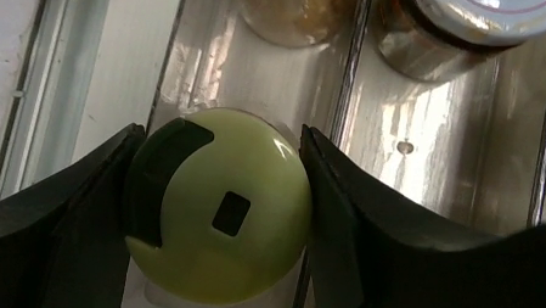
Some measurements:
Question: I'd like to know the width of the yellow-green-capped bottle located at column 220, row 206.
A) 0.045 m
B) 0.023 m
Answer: A

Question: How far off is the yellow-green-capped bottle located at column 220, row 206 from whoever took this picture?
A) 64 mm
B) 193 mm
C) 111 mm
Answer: C

